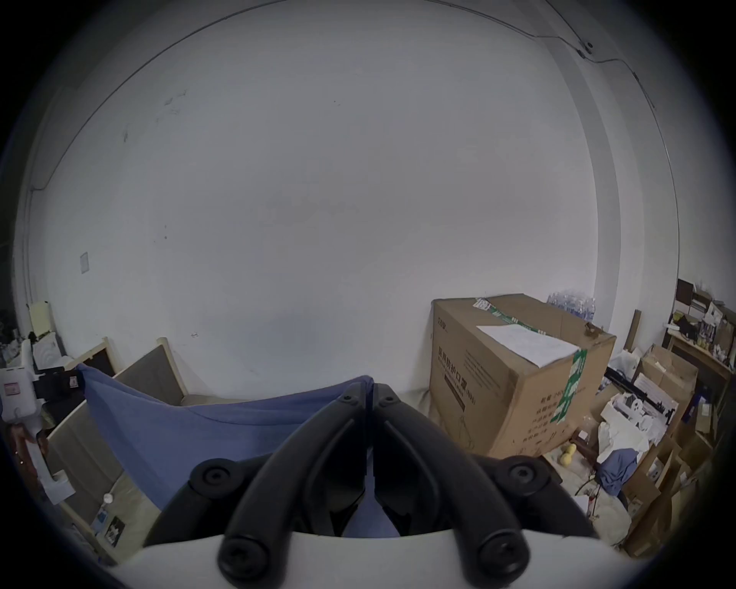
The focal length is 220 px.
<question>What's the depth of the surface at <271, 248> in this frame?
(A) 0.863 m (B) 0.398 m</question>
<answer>A</answer>
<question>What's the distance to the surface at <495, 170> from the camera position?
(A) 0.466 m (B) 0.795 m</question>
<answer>B</answer>
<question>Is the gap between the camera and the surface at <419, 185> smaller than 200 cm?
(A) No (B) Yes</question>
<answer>B</answer>
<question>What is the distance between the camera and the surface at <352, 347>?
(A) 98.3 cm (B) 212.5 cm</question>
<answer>A</answer>
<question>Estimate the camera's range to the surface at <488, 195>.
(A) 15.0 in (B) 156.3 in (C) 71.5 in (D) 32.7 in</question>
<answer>D</answer>
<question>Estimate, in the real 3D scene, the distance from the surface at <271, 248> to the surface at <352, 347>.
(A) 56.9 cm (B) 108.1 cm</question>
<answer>A</answer>
